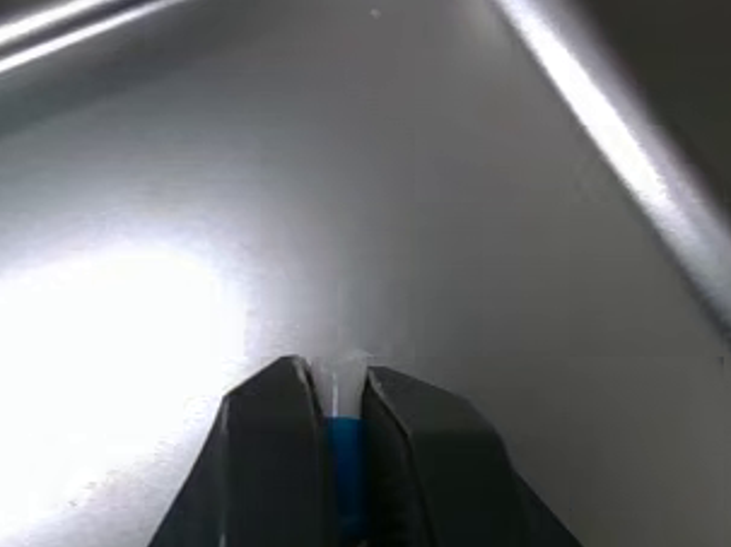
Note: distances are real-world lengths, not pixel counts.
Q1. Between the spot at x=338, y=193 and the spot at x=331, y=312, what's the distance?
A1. 17 millimetres.

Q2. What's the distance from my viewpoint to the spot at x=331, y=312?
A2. 117 millimetres.

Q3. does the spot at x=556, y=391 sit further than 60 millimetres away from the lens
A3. Yes.

